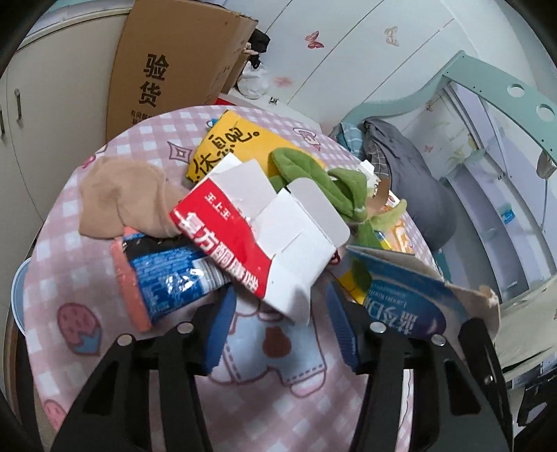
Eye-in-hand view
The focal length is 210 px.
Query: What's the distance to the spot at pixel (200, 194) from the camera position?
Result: about 0.097m
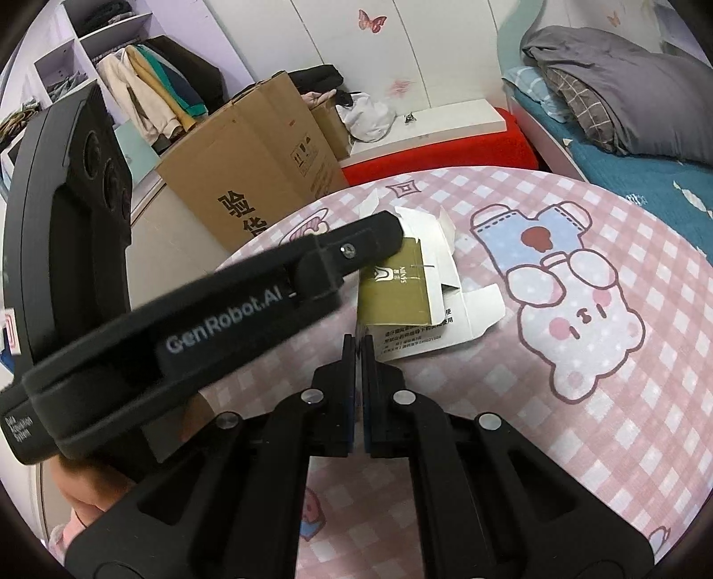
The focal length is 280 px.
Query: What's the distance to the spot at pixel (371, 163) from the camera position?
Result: about 1.003m
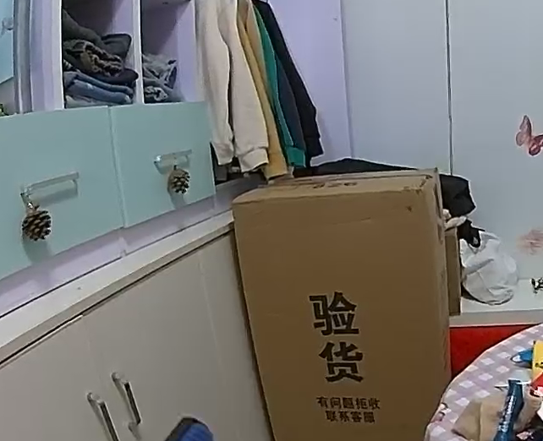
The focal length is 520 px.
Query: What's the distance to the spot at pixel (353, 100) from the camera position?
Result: about 1.713m
